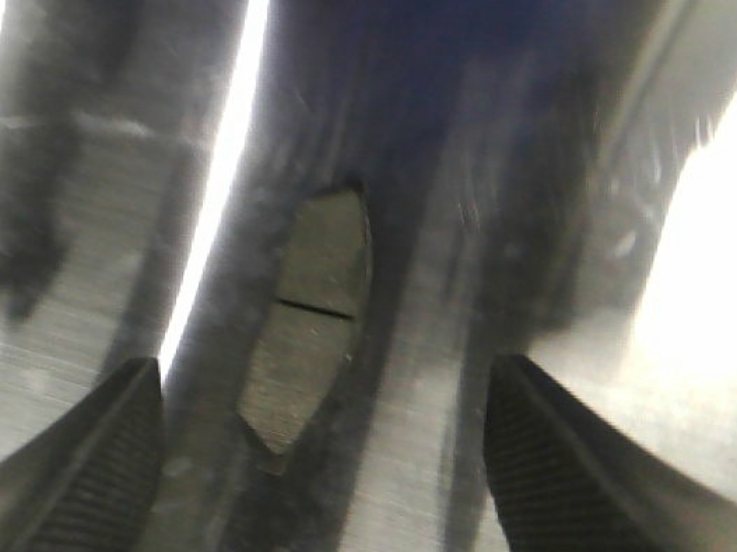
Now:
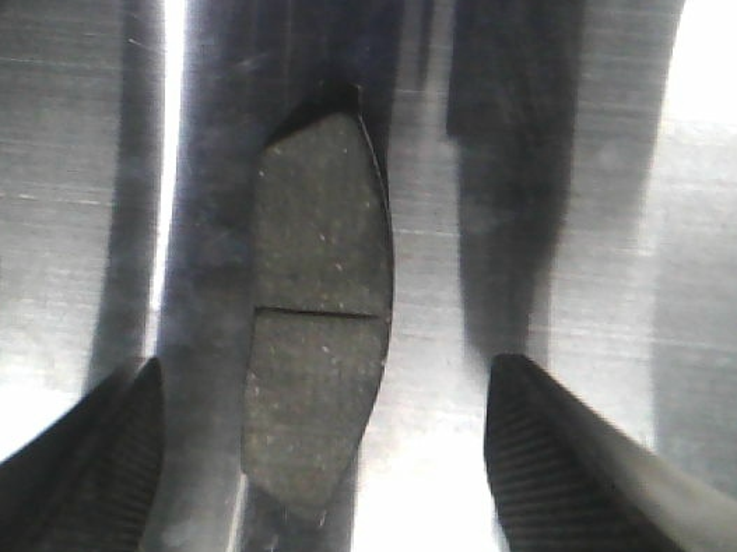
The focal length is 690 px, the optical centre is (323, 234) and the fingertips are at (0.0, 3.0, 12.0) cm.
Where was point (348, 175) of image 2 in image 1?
[350, 226]
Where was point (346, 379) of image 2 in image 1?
[322, 354]
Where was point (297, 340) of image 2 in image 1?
[296, 322]
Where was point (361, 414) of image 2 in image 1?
[328, 380]
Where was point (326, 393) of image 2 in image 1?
[307, 361]
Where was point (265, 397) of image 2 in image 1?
[265, 358]
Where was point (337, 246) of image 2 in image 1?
[335, 267]
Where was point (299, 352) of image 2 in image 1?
[296, 331]
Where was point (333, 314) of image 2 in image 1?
[323, 309]
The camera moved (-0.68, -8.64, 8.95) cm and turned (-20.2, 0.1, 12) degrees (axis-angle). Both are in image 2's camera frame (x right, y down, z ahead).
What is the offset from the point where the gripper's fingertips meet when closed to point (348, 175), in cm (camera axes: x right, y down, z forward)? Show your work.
Same point in image 1: (350, 226)
Lens distortion: small
Corrected for the turn = (350, 226) rotated by (20.2, -0.1, -12) degrees = (321, -33)
Disparity in y = -33 - 175 = -208 px
Pixels from centre = -33 - 234 = -267 px
Depth = (focal length * move down - pixels from centre * move ahead) / disparity = (690 * (-8.64) - (-267) * 8.95) / (-208) = (-5961.6 - (-2389.65)) / (-208) = -3571.95 / (-208) = 17.2 cm
Right of the camera = (x - centre x) * depth / focal length = (348 - 323) * 17.2 / 690 = 0.6 cm
Down from the camera = (y - centre y) * depth / focal length = (175 - 234) * 17.2 / 690 = -1.5 cm
From the fingertips = (right, down, depth) - fingertips = (0.6, -1.5, 17.2) - (0.0, 3.0, 12.0) = (0.6, -4.5, 5.2) cm
Between the fingers? no
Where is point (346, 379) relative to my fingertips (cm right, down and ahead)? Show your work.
Same point in image 1: (322, 354)
Lens distortion: small
Corrected for the turn = (322, 354) rotated by (20.2, -0.1, -12) degrees = (320, 108)
Disparity in y = 108 - 379 = -271 px
Pixels from centre = 108 - 234 = -126 px
Depth = (focal length * move down - pixels from centre * move ahead) / disparity = (690 * (-8.64) - (-126) * 8.95) / (-271) = (-5961.6 - (-1127.7)) / (-271) = -4833.9 / (-271) = 17.8 cm
Right of the camera = (x - centre x) * depth / focal length = (346 - 323) * 17.8 / 690 = 0.6 cm
Down from the camera = (y - centre y) * depth / focal length = (379 - 234) * 17.8 / 690 = 3.7 cm
From the fingertips = (right, down, depth) - fingertips = (0.6, 3.7, 17.8) - (0.0, 3.0, 12.0) = (0.6, 0.7, 5.8) cm
Between the fingers? no
